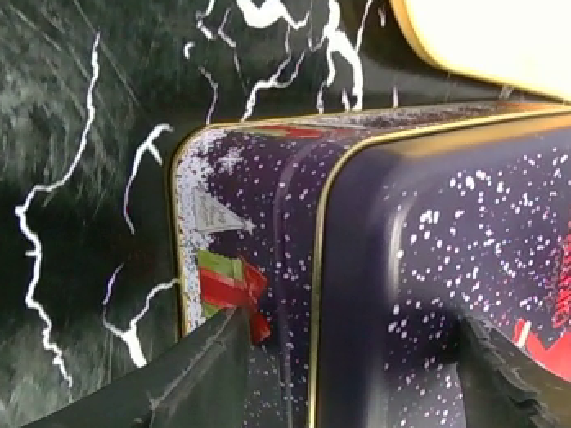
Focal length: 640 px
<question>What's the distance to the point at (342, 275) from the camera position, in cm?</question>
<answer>11.6</answer>
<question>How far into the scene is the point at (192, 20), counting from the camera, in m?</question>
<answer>0.163</answer>
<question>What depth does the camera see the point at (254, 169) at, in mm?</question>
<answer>131</answer>
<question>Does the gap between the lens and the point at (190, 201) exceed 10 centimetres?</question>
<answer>yes</answer>
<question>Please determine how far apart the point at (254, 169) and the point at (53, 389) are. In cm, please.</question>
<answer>7.5</answer>
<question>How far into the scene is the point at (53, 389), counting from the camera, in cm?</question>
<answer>15.6</answer>
